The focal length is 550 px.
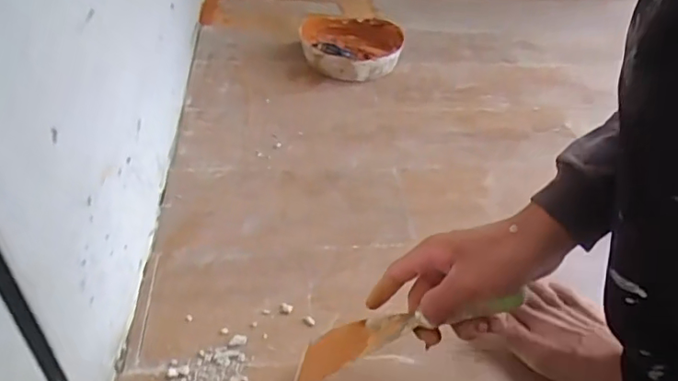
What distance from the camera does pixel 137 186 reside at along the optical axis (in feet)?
1.93

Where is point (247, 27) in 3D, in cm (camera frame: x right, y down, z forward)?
(-18.4, -33.1, 113.0)

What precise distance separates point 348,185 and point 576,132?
413 mm

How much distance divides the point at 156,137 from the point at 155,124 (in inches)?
0.69

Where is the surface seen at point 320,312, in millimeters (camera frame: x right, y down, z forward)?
(-19, 128, 574)

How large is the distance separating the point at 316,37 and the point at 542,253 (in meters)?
0.76

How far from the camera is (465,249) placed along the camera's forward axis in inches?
15.77

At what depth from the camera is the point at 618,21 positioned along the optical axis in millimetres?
1205

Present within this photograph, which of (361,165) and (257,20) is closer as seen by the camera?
(361,165)

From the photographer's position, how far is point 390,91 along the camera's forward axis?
0.94 meters

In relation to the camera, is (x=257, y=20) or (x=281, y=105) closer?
(x=281, y=105)

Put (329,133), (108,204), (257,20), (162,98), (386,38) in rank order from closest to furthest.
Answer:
(108,204) < (162,98) < (329,133) < (386,38) < (257,20)

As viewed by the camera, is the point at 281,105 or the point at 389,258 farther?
the point at 281,105

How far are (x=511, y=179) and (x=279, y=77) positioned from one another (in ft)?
1.40

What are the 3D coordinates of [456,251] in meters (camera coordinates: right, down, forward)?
(0.087, 0.045, 0.401)

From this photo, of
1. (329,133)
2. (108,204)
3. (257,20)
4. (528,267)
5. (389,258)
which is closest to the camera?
(528,267)

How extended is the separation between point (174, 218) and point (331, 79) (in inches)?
15.73

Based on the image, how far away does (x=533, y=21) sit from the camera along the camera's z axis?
1.17m

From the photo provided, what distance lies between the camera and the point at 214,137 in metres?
0.80

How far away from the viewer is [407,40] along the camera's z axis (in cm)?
106.5

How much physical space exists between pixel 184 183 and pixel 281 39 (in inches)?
22.07

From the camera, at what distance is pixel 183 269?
620mm

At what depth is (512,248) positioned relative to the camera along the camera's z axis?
39.3cm
